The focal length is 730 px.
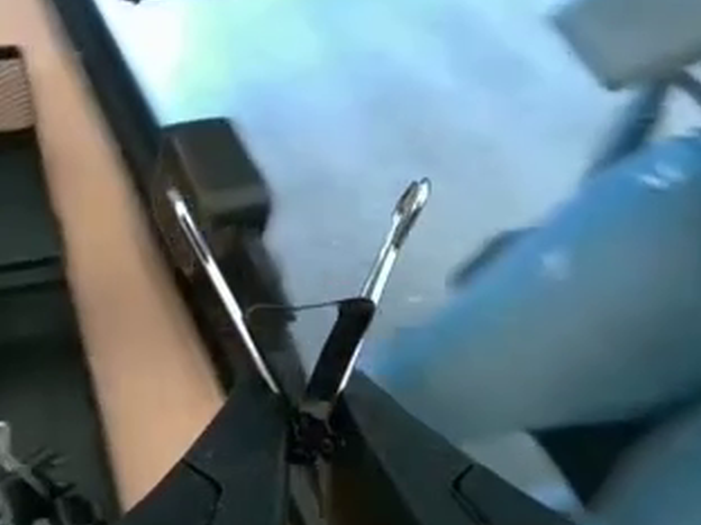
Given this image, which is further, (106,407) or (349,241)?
(349,241)

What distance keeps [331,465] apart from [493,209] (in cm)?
131.7

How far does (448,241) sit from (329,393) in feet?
3.988

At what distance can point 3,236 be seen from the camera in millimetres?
280

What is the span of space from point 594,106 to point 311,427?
1656mm

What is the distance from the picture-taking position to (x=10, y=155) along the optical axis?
305mm

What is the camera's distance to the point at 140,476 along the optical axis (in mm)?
242

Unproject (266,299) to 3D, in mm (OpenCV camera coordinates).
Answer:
(-30, 13, 249)

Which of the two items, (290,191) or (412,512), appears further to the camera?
(290,191)

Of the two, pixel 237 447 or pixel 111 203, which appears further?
pixel 111 203

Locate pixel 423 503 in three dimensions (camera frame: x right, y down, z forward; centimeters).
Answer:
(0.6, 2.2, 6.9)

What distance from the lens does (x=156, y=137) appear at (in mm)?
323

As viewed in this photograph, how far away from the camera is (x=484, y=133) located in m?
1.491

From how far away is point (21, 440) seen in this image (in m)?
0.234

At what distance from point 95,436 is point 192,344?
53 mm

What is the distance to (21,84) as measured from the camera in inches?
11.69

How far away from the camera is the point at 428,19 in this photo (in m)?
1.674
